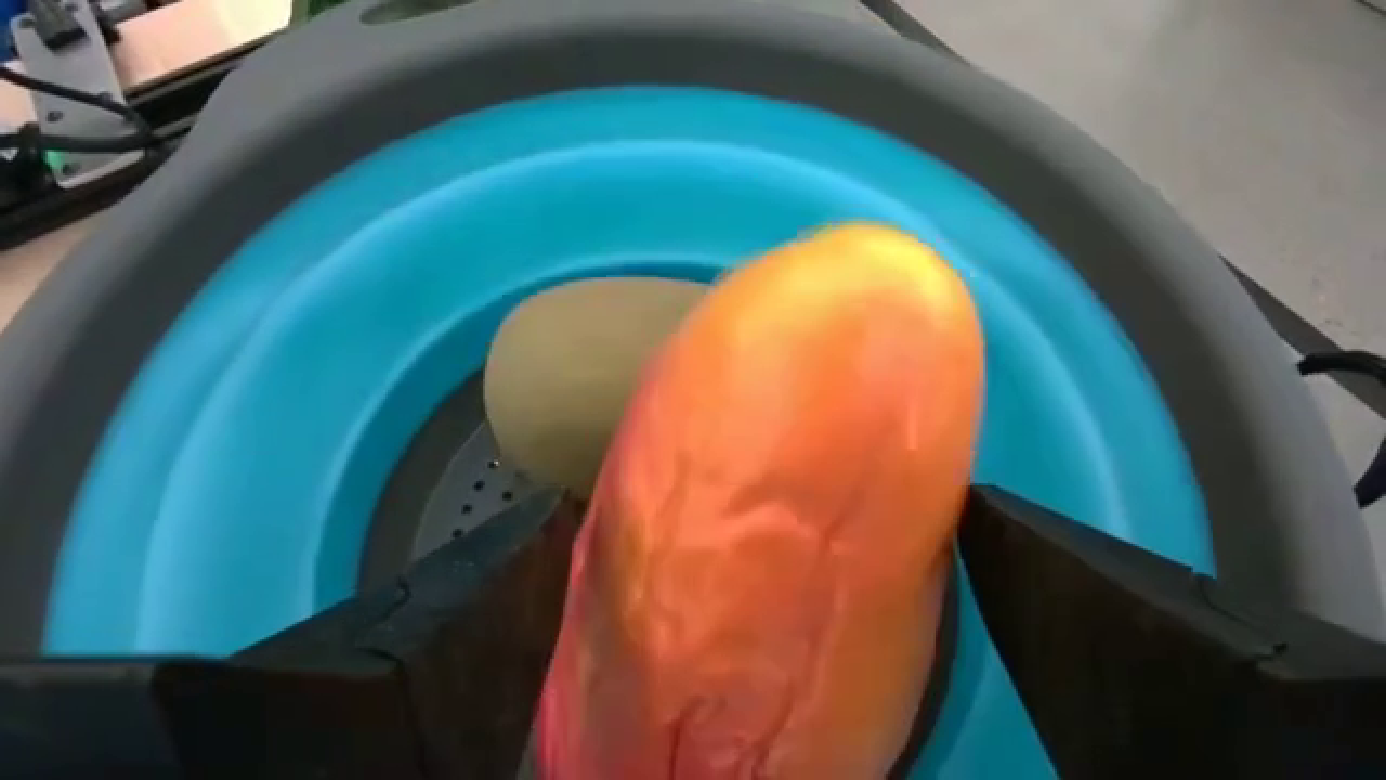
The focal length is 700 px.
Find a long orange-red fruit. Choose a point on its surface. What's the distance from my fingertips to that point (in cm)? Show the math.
Where the fingertips would meet: pixel (764, 516), depth ≈ 10.9 cm
Long orange-red fruit: pixel (743, 653), depth ≈ 9.4 cm
Forward = object depth - fingertip depth = 9.4 - 10.9 = -1.5 cm
Right of the fingertips ≈ -0.4 cm
Down from the fingertips ≈ 1.6 cm
Straight-line distance = sqrt(forward^2 + right^2 + down^2) = sqrt((-1.5)^2 + (-0.4)^2 + 1.6^2) = 2.2 cm
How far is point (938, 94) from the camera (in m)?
0.137
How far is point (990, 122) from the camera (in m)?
0.134
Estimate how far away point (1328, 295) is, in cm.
137.5
